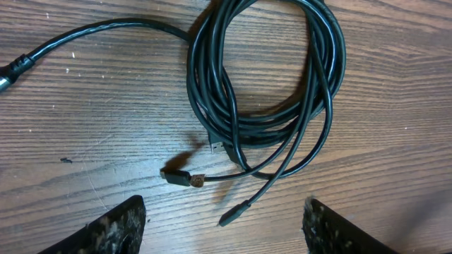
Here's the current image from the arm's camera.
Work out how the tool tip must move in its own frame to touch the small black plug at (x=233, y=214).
0.006 m right, 0.077 m down, 0.069 m forward.

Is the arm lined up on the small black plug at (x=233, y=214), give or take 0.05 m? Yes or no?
No.

